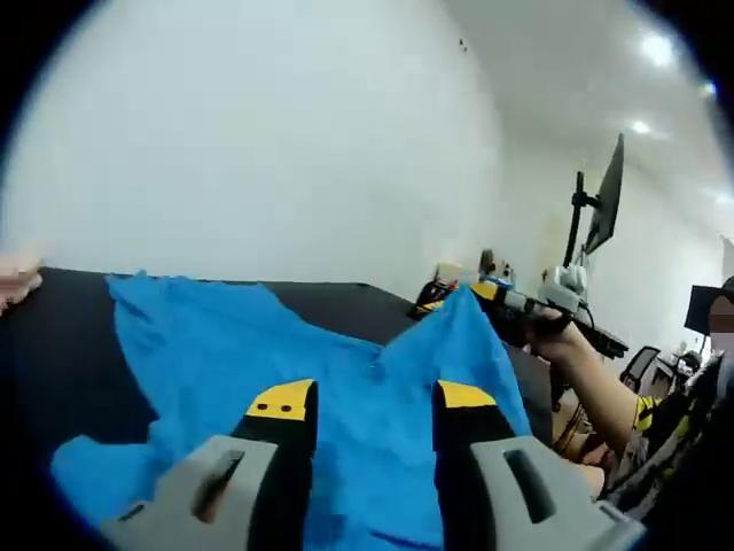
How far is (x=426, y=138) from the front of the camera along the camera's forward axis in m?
0.92

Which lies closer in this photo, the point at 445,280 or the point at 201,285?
the point at 201,285

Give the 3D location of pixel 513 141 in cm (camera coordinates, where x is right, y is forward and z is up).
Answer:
(145.5, 189.9, 138.2)

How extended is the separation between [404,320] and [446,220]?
869 millimetres

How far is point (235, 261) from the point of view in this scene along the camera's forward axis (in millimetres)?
521

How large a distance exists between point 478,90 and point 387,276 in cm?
144.8

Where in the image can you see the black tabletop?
[56,344]

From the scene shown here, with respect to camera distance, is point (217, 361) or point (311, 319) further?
point (311, 319)

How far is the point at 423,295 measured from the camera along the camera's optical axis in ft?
2.31

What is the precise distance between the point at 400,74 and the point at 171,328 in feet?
3.33

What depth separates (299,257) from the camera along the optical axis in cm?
66.4

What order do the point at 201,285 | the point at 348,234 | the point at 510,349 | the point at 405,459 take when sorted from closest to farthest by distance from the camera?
the point at 405,459 → the point at 201,285 → the point at 510,349 → the point at 348,234

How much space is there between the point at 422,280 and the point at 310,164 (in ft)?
2.92

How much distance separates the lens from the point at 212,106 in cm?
33.3

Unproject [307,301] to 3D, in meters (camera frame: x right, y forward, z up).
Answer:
(-0.147, 0.546, -0.057)

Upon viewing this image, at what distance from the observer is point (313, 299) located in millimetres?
571

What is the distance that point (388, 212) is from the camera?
89.1 centimetres

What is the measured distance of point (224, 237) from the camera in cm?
47.8
